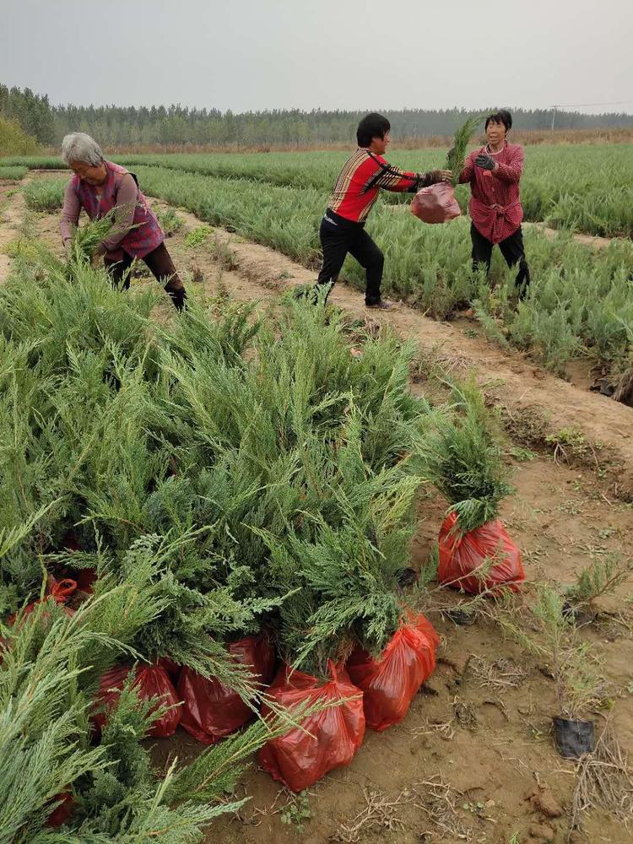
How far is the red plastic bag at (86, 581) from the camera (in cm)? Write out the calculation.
Endpoints: (87, 568), (87, 593)
Real size ≈ 9.2 cm
Apparent size = 593 - 568 = 25 px
Focal length ≈ 580 px
Distance = focal length * real size / apparent size = 580 * 9.2 / 25 = 213.4 cm
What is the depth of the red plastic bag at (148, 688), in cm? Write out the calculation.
Endpoints: (97, 700), (179, 700)
Real size ≈ 25.4 cm
Apparent size = 179 - 97 = 82 px
Distance = focal length * real size / apparent size = 580 * 25.4 / 82 = 179.7 cm
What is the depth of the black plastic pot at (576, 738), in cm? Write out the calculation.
Endpoints: (573, 719), (573, 760)
Real size ≈ 13.2 cm
Apparent size = 760 - 719 = 41 px
Distance = focal length * real size / apparent size = 580 * 13.2 / 41 = 186.7 cm
